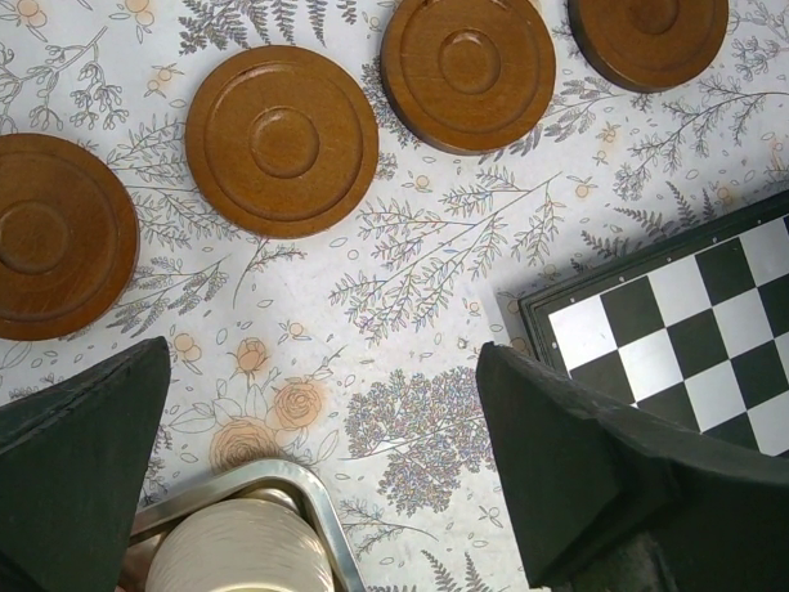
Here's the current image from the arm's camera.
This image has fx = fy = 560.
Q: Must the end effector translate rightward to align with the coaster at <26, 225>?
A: No
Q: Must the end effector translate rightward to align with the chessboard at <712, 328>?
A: Yes
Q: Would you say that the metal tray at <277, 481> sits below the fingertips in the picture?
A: Yes
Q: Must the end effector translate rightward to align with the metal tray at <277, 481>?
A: No
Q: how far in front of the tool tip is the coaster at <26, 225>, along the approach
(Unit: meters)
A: Approx. 0.131 m
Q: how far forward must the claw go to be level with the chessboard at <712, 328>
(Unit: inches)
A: Approx. 4.8 in
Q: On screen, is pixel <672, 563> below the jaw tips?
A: Yes
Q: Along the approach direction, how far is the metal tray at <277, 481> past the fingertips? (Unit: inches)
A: Approx. 1.4 in
